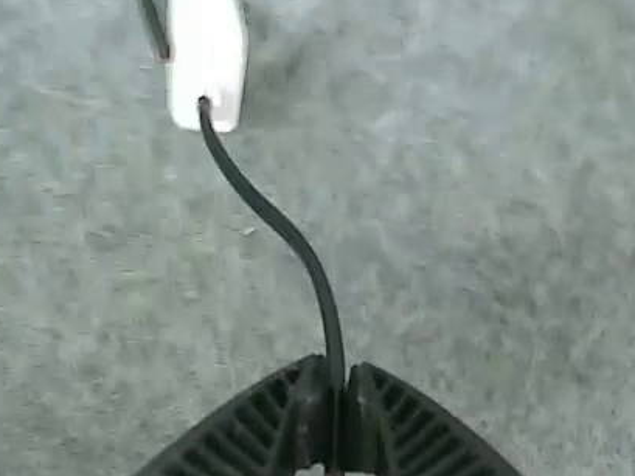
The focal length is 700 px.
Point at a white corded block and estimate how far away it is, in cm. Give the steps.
Pixel: (208, 34)
Endpoints: (171, 58), (246, 59)
Span in the image = sqrt((246 - 171)^2 + (59 - 58)^2) = 75 px
Actual span ≈ 2.4 cm
Depth = focal length * actual span / span in the image = 700 * 2.4 / 75 = 22.4 cm
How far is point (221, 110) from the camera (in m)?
0.241
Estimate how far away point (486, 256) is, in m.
0.278
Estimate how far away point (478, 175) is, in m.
0.276
